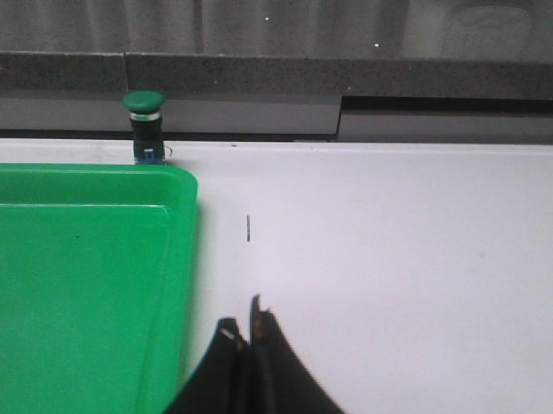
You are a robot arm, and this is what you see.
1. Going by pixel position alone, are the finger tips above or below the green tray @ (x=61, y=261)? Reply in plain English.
The finger tips appear below the green tray @ (x=61, y=261) in the image.
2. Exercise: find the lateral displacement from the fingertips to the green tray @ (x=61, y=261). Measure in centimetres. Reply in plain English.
Just about 14 centimeters to the left.
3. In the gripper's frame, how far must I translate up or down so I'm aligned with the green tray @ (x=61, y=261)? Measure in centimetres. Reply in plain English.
The up/down move of the end effector in its own frame that lines it up with the green tray @ (x=61, y=261) is 8 centimeters down.
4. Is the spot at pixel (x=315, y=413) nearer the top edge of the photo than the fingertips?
No.
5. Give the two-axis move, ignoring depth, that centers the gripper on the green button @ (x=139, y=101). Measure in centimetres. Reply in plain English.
The move is 10 centimeters to the left and 2 centimeters up.
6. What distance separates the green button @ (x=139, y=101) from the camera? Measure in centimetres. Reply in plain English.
Somewhere near 43 centimeters.
